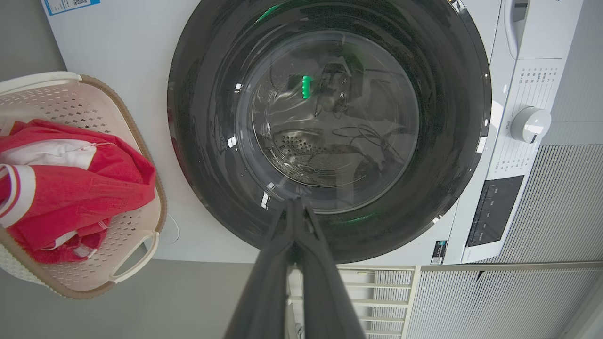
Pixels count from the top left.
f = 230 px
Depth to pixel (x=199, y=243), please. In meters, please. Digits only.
0.487

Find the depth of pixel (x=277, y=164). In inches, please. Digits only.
16.2

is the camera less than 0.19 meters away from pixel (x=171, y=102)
no

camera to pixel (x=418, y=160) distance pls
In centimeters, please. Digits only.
34.4

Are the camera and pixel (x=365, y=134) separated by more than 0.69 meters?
no

